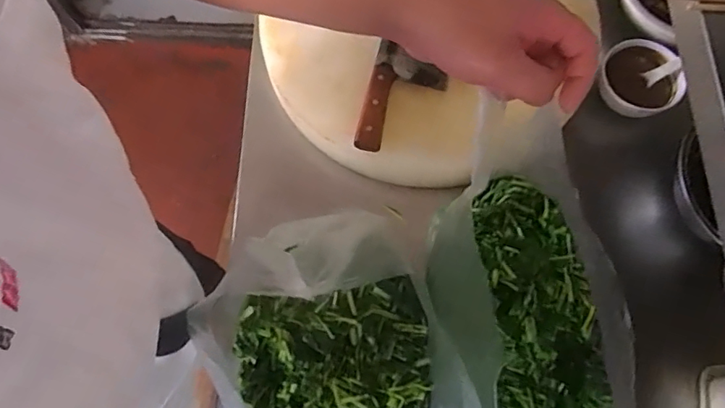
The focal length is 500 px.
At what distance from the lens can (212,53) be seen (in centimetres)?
170.6

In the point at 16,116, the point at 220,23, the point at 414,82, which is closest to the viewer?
the point at 16,116

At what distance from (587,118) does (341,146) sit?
1.316 feet

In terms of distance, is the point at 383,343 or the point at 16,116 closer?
the point at 16,116

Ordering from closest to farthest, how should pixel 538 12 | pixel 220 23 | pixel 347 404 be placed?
pixel 538 12, pixel 347 404, pixel 220 23

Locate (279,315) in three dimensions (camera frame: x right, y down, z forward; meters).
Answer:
(-0.095, 0.127, 0.573)

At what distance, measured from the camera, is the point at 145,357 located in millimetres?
366

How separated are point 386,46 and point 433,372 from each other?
41.8 cm

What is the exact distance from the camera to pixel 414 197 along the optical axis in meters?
0.702

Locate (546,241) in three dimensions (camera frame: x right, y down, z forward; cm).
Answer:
(21.5, 4.3, 58.4)

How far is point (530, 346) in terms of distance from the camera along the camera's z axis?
1.758ft

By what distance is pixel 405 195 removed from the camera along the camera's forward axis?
0.707 metres

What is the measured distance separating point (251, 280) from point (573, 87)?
0.895 ft

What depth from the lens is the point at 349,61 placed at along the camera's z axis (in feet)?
2.165

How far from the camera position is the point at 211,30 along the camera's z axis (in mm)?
1751

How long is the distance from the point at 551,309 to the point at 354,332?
216mm

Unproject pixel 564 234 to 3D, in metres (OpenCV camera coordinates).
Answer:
(0.235, 0.036, 0.581)

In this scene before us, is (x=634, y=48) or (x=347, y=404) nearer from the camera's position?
(x=347, y=404)

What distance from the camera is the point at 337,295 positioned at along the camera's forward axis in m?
0.554

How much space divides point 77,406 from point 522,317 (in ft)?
1.364

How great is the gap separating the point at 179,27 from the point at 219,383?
1.613 m

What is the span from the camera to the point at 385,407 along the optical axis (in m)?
0.541

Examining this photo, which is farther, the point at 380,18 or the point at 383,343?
the point at 383,343
